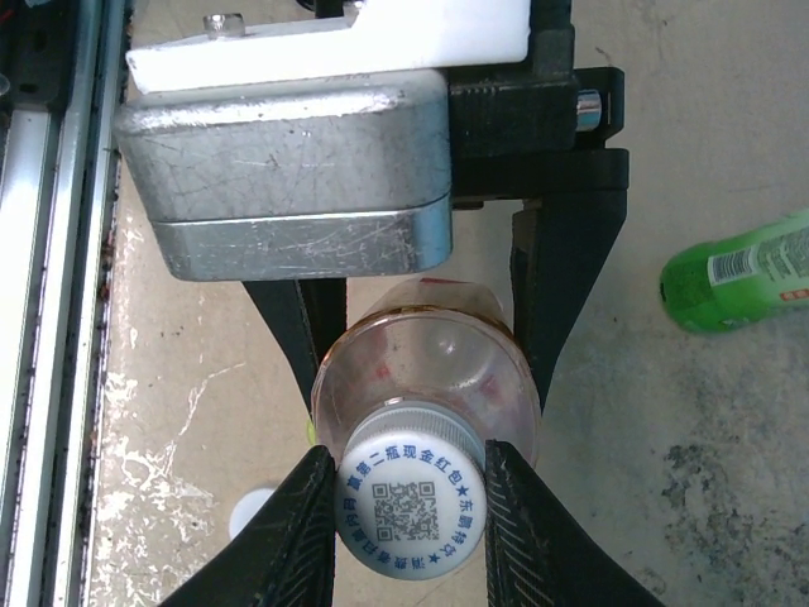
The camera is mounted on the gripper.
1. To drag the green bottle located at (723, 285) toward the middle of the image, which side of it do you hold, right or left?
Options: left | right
left
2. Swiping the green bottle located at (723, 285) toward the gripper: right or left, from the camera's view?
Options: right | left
left
